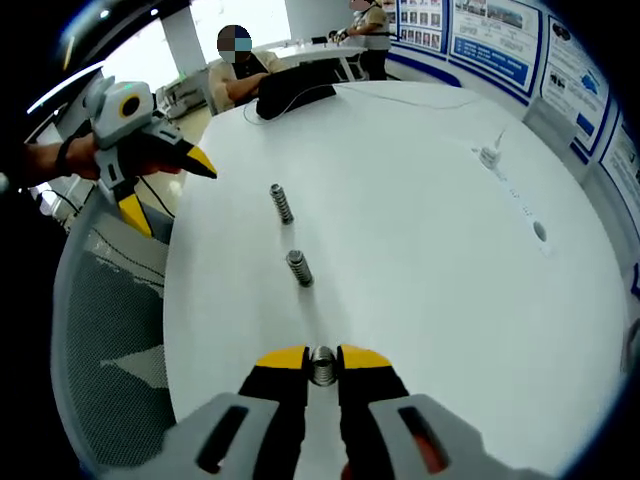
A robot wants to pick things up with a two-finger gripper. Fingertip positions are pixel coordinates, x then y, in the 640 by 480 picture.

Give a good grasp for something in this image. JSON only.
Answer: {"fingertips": [[299, 300], [303, 245]]}

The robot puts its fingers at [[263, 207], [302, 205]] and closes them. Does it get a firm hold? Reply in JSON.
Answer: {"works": true}

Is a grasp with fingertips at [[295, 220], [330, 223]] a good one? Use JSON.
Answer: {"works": false, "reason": "misses"}

